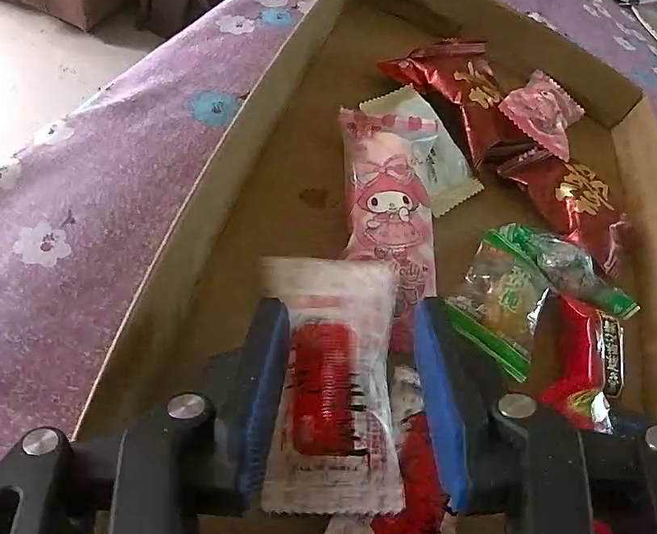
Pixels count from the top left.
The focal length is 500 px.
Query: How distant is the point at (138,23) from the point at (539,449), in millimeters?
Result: 1548 millimeters
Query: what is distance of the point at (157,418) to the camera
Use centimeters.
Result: 8.3 centimeters
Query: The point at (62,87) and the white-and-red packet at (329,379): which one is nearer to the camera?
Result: The white-and-red packet at (329,379)
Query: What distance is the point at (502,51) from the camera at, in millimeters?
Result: 268 millimeters
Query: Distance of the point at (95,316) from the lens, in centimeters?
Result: 14.4 centimeters
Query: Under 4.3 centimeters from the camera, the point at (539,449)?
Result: No
